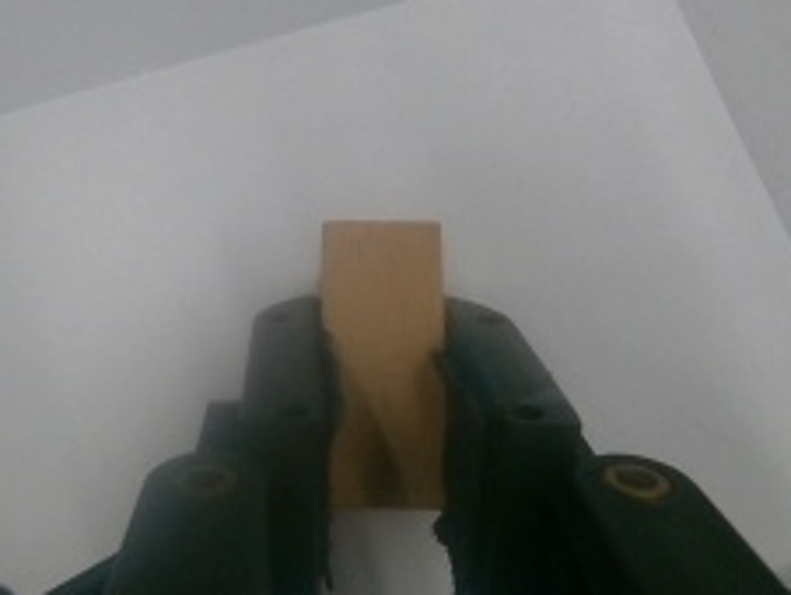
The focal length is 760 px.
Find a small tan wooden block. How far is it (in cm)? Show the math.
Pixel: (383, 257)
Endpoints: (383, 225), (383, 505)
Apparent size = 505 − 225 = 280 px
Physical size ≈ 3.4 cm
Distance from the camera = focal length × physical size / apparent size = 760 × 3.4 / 280 = 9.2 cm
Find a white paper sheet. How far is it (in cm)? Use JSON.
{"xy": [61, 246], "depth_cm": 11.8}
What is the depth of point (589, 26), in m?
0.127
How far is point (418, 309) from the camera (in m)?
0.092
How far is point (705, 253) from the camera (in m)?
0.118
